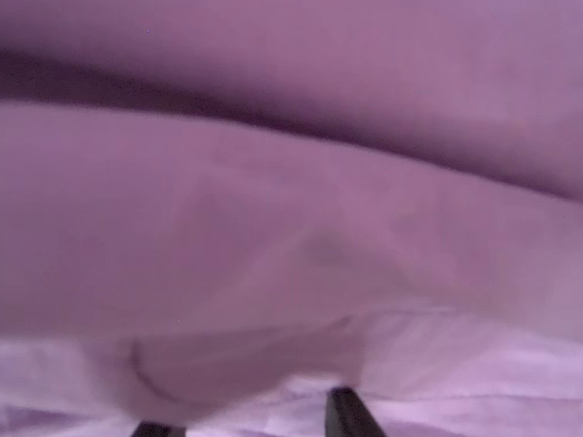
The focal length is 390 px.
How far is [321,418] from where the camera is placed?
10.7cm

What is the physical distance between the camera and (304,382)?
0.097 metres

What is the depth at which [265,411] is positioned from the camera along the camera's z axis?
0.100 metres

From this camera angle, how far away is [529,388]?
131mm

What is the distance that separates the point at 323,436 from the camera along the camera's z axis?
0.369ft

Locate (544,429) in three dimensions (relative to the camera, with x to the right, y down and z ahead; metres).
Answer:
(0.086, 0.067, 0.148)

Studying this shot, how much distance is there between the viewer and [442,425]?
13.3cm

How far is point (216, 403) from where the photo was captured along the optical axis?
0.092 meters

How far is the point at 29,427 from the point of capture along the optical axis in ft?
0.272

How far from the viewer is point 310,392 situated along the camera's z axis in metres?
0.100

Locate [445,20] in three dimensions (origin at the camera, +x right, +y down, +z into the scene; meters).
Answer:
(0.025, -0.031, 0.067)
